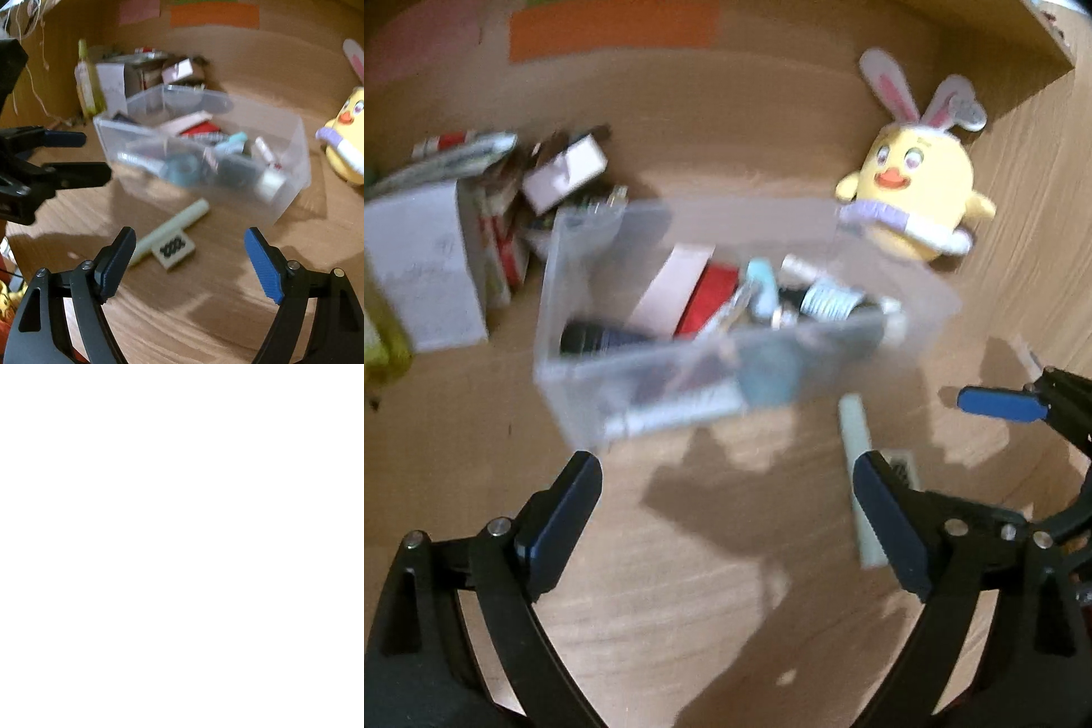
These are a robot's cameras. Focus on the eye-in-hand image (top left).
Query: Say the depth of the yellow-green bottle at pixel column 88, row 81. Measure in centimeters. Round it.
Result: 31
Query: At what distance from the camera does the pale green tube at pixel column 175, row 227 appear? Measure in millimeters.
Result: 162
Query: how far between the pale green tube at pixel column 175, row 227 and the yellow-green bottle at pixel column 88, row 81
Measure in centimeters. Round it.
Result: 38
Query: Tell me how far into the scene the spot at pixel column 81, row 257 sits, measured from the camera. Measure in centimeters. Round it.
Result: 15
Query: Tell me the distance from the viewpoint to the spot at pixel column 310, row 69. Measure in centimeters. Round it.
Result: 22
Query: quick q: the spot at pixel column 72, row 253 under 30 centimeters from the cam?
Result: Yes.
